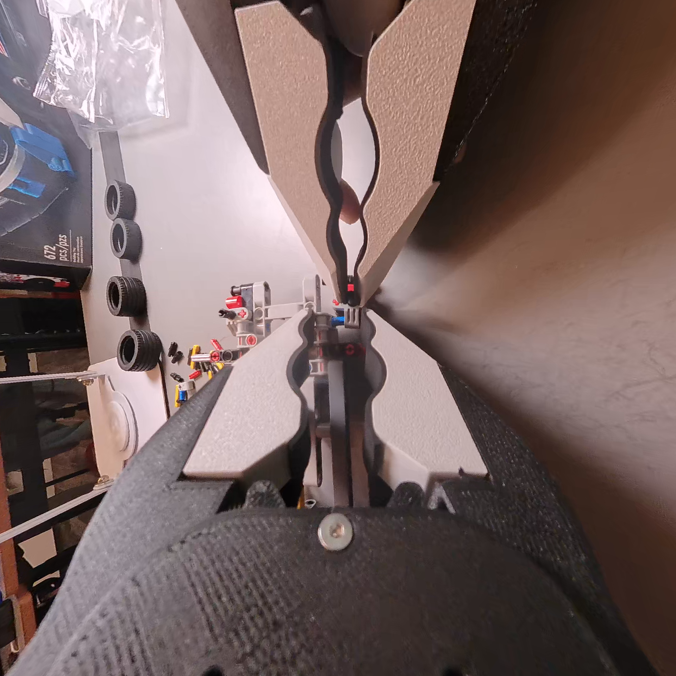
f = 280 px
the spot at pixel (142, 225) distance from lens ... 30.7 cm.
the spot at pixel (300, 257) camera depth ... 19.2 cm.
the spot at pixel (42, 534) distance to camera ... 270.7 cm.
